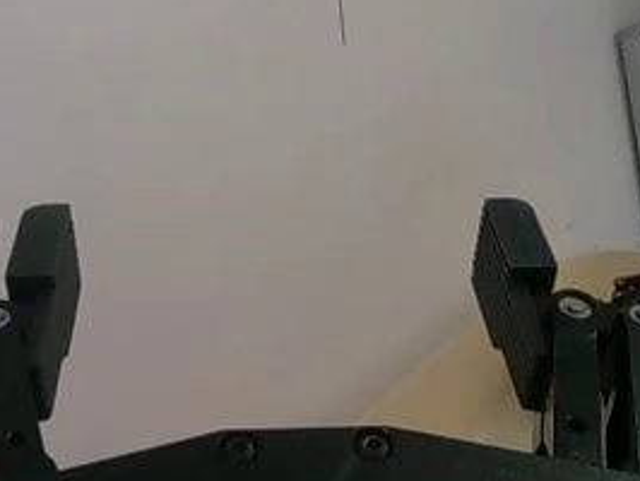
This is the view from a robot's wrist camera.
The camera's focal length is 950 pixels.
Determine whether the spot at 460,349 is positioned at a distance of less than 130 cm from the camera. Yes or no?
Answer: yes
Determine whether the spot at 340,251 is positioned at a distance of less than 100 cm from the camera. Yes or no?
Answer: yes
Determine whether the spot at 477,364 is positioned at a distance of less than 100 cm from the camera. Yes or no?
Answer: yes
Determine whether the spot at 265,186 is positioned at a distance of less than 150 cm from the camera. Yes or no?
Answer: yes
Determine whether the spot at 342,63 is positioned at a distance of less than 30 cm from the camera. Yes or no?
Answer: no
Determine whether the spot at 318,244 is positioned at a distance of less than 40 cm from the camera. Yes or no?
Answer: no
